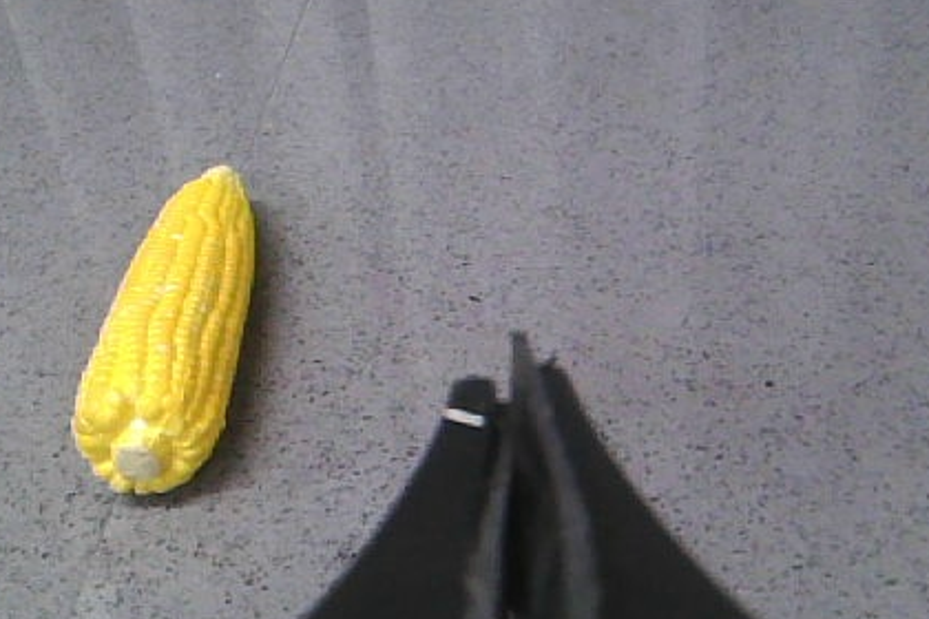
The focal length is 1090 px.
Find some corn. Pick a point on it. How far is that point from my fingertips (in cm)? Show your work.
Where the fingertips would meet: pixel (523, 458), depth ≈ 11.7 cm
Corn: pixel (155, 385), depth ≈ 36.2 cm
Ahead = object depth - fingertip depth = 36.2 - 11.7 = 24.5 cm
Right of the fingertips ≈ -11.5 cm
Down from the fingertips ≈ 4.3 cm
Distance = √(ahead² + right² + down²) = √(24.5² + (-11.5)² + 4.3²) = 27.4 cm
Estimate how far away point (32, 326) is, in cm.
46.0
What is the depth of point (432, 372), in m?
0.429
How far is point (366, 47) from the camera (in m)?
0.685
